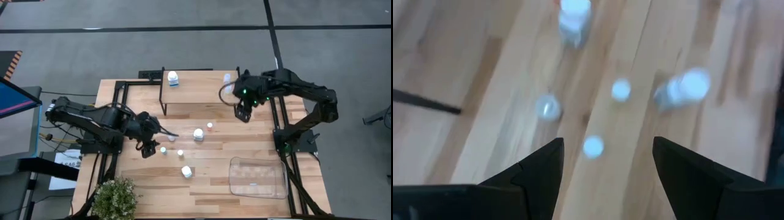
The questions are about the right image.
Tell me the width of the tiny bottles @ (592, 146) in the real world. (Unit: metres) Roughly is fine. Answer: 0.03 metres
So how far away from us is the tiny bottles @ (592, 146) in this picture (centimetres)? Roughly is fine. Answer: 26 centimetres
